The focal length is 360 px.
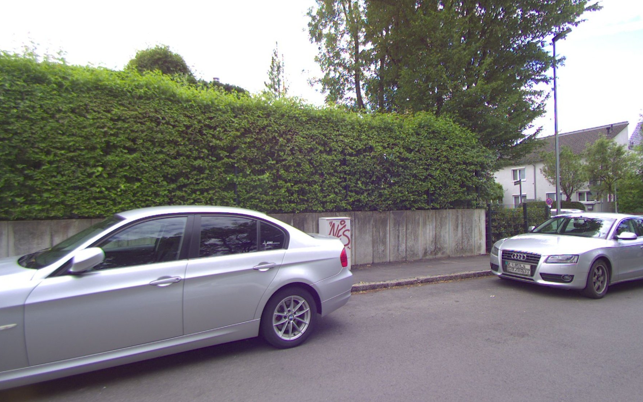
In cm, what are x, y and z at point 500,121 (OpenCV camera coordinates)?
(542, -233, 1066)

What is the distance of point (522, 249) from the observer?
6262 millimetres

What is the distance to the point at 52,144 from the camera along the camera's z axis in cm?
548

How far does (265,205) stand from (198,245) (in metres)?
2.54

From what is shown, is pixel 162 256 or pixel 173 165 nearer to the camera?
pixel 162 256

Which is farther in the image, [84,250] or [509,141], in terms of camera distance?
[509,141]

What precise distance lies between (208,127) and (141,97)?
1363 millimetres

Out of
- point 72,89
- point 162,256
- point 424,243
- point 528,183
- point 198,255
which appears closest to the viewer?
point 162,256

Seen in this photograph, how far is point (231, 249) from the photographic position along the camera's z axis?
4.72 metres

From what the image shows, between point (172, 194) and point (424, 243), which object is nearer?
point (172, 194)

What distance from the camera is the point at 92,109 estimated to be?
19.9 feet

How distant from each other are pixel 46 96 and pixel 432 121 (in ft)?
27.8

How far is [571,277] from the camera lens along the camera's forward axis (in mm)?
5709

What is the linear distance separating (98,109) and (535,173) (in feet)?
132

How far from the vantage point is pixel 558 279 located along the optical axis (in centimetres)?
579

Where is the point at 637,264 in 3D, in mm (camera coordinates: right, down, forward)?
(5886, 1142, 6509)

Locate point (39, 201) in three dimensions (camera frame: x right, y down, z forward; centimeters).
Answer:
(-429, 1, 553)

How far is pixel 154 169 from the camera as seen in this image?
6.17 metres

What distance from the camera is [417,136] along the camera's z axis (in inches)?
365

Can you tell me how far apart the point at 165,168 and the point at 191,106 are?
4.25 feet

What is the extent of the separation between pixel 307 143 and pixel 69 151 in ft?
13.6

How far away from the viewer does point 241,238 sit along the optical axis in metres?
4.60

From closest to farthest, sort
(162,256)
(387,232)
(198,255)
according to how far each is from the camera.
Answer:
(162,256)
(198,255)
(387,232)
